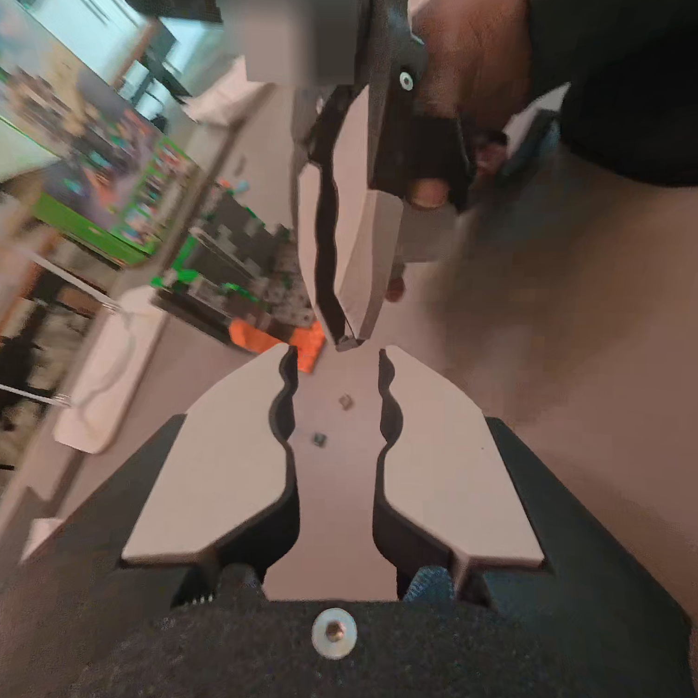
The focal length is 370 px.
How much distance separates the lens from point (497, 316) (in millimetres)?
214

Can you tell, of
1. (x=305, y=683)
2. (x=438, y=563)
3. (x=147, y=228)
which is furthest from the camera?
(x=147, y=228)

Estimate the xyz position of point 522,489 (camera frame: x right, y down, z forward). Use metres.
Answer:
(0.035, 0.028, 0.073)

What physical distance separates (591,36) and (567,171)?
6.2 centimetres

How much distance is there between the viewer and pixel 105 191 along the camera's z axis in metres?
0.524

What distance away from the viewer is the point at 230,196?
32.6 cm

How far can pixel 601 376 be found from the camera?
6.75 inches

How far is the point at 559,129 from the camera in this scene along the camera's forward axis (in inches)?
9.51

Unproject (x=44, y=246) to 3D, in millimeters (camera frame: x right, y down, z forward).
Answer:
(-1212, -397, 1491)

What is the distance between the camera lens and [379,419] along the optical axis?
22.5 centimetres

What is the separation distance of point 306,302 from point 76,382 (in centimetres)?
42.5

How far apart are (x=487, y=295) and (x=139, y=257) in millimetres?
537

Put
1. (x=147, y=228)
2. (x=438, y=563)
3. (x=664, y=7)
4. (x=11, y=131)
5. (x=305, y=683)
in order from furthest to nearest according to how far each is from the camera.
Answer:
(x=147, y=228), (x=11, y=131), (x=664, y=7), (x=438, y=563), (x=305, y=683)

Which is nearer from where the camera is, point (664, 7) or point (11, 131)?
point (664, 7)

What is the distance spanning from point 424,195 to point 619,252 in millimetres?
115

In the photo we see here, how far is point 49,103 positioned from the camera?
0.484 m

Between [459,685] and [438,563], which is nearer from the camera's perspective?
[459,685]

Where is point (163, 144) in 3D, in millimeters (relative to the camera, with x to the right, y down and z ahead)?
(-285, -308, 590)

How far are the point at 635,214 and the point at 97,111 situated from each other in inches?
25.12

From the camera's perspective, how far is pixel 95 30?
415.0 cm

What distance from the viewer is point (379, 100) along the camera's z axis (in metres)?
0.138

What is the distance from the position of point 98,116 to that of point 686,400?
27.23 inches

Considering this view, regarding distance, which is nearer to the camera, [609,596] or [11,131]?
[609,596]
